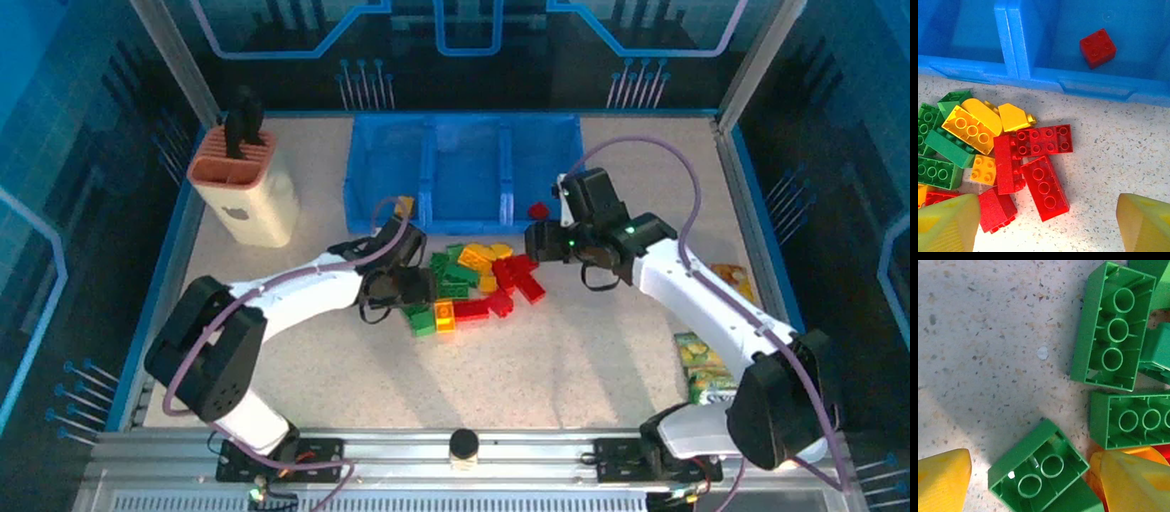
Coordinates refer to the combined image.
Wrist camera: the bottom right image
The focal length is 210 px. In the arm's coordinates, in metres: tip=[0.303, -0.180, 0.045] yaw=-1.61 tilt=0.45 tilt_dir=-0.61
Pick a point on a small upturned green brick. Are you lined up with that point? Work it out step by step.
Small upturned green brick: pixel (1040, 472)
Going straight down, the gripper lands at: (1026, 444)
Error right in the picture ≈ 0.008 m
Error up in the picture ≈ -0.019 m
Picture right, in the arm's axes = (cos(yaw), sin(yaw)) = (cos(-1.61), sin(-1.61)) = (-0.039, -0.999)
Picture up, in the arm's axes = (-sin(yaw), cos(yaw)) = (0.999, -0.039)
Move = error right * picture right + error up * picture up = 0.008 * (-0.039, -0.999) + (-0.019) * (0.999, -0.039) = (-0.019, -0.007) m
Target = tip + move = (0.303, -0.180) + (-0.019, -0.007) = (0.284, -0.187) m
Distance to move = sqrt((-0.019)^2 + (-0.007)^2) = 0.02025 m
Lined up (within 0.02 m)? 0.02025 >= 0.02, so no
